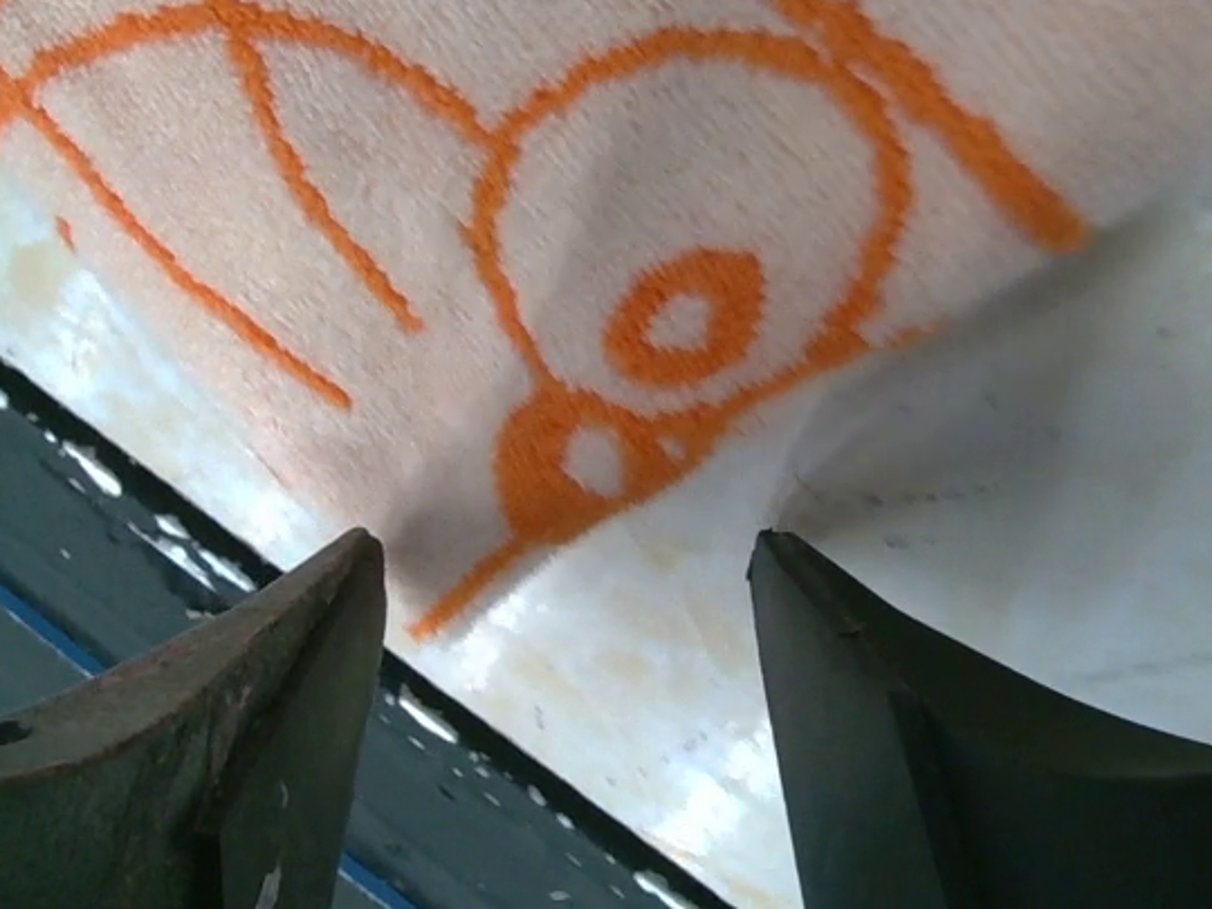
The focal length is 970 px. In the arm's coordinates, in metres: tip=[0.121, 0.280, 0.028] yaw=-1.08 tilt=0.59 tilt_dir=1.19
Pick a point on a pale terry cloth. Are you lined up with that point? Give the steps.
Pale terry cloth: pixel (524, 149)
Spot straight below the gripper: (581, 537)
Gap right in the picture ≈ -0.004 m
Gap up in the picture ≈ 0.061 m
Picture right, in the arm's axes = (cos(yaw), sin(yaw)) = (cos(-1.08), sin(-1.08)) = (0.471, -0.882)
Picture up, in the arm's axes = (-sin(yaw), cos(yaw)) = (0.882, 0.471)
Move = gap right * picture right + gap up * picture up = -0.004 * (0.471, -0.882) + 0.061 * (0.882, 0.471) = (0.052, 0.032) m
New position = tip + move = (0.121, 0.280) + (0.052, 0.032) = (0.173, 0.312) m
Distance to move = sqrt(0.052^2 + 0.032^2) = 0.061 m
Lined up (within 0.02 m)? 0.061 >= 0.02, so no
